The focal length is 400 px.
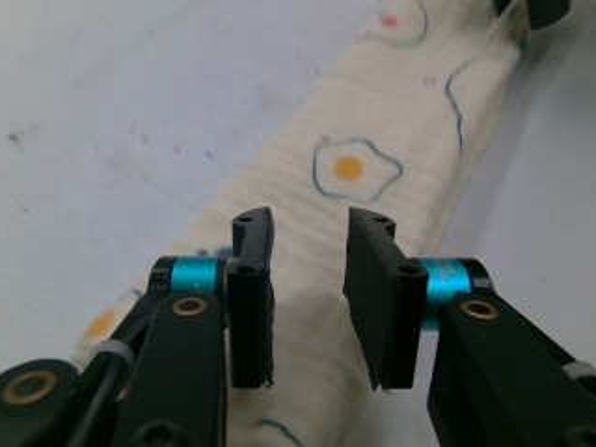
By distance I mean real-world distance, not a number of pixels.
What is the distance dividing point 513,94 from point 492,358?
0.190m

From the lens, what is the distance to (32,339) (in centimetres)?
12.2

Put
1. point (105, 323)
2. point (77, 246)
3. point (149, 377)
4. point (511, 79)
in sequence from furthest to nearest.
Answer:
point (511, 79)
point (77, 246)
point (105, 323)
point (149, 377)

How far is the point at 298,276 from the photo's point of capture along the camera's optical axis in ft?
0.332

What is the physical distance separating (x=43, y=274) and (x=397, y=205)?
4.78 inches

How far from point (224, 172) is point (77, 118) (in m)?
0.079

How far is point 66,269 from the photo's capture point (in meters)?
0.137

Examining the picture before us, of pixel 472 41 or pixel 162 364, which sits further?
pixel 472 41

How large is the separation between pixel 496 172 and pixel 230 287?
0.477 ft

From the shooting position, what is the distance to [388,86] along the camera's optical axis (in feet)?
0.556

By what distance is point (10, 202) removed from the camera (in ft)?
0.499

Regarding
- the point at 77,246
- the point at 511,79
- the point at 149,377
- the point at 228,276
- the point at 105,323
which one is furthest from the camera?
the point at 511,79

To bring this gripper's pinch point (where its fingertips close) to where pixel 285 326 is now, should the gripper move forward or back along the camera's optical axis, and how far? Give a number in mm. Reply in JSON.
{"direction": "back", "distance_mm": 19}

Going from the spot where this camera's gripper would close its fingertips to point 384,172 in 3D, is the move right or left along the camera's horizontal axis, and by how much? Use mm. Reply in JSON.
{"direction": "right", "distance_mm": 25}

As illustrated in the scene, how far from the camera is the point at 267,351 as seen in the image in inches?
3.06

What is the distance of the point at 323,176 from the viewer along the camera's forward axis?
129mm

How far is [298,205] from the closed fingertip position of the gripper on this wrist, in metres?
0.013

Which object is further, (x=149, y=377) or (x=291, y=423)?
(x=291, y=423)

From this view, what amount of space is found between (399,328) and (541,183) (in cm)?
13.5

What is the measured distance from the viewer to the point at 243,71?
0.209m

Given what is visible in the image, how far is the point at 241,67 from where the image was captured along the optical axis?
0.692ft

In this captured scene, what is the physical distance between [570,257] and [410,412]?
0.086m

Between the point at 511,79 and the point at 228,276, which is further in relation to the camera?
the point at 511,79

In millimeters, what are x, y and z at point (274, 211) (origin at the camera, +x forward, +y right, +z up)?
(118, -7, 4)

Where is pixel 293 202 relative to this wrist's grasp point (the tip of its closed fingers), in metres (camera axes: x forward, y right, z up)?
(0.007, -0.004, 0.013)

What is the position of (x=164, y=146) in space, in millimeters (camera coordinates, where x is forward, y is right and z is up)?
(174, -59, 34)

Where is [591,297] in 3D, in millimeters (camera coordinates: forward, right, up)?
(144, 100, -25)
